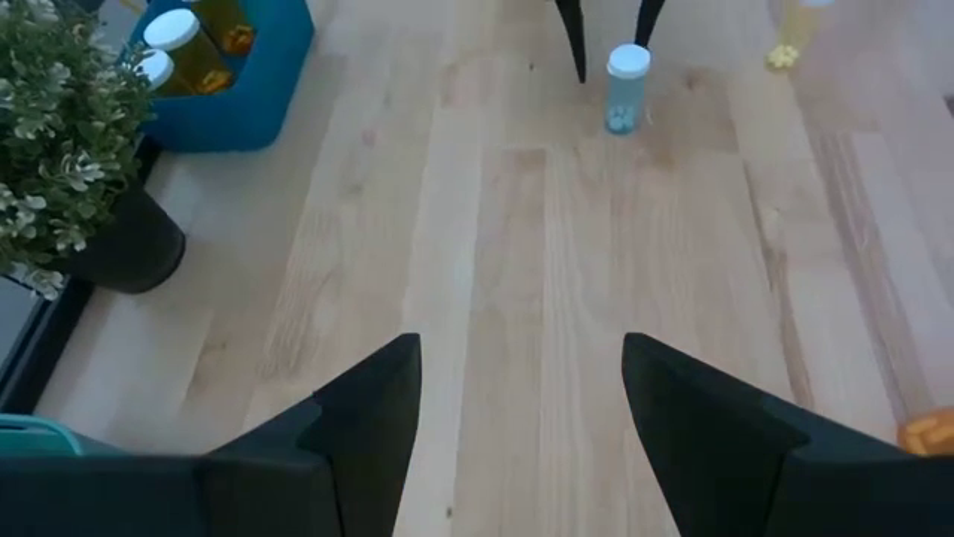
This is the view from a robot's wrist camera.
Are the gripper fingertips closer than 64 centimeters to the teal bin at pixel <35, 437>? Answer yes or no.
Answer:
Yes.
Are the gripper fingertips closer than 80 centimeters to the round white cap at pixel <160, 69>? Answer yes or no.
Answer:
Yes.
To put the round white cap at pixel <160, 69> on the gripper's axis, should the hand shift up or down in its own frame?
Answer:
Up.
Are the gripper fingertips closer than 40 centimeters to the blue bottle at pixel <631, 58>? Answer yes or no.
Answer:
Yes.
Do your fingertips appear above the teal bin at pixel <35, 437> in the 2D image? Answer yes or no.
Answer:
Yes.
